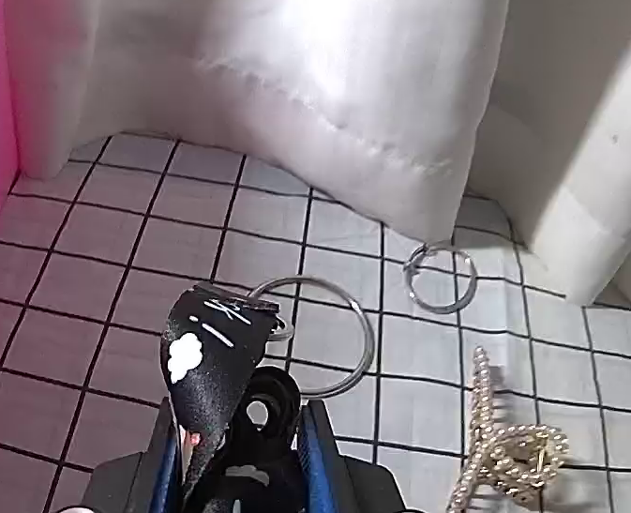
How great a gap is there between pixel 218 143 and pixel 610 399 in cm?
29.9

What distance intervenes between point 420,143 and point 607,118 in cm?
10.3

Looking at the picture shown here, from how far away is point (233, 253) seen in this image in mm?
323

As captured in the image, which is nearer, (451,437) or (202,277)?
(451,437)

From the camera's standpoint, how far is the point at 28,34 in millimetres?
267

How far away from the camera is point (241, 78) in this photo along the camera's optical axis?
0.336m

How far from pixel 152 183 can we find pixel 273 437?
27.1 centimetres

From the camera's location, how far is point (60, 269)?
293 mm

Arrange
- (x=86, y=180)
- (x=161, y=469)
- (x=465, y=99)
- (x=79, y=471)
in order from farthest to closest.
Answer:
1. (x=86, y=180)
2. (x=465, y=99)
3. (x=79, y=471)
4. (x=161, y=469)

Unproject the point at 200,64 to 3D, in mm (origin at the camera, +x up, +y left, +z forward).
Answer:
(119, 69, 336)

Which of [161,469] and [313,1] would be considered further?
[313,1]

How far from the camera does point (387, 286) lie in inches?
12.90

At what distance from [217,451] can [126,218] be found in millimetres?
253

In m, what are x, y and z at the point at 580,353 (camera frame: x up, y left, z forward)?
(-0.057, -0.164, 0.323)

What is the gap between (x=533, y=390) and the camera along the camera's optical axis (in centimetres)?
30.0

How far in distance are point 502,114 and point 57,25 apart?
0.897 ft

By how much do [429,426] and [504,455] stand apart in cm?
4.6

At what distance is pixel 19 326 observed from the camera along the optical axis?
0.873 ft

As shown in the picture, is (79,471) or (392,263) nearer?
(79,471)

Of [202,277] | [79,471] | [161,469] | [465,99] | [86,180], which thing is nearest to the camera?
[161,469]

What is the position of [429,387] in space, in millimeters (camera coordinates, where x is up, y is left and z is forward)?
(-67, -60, 290)

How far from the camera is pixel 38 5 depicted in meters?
0.257

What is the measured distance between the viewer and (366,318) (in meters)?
0.309
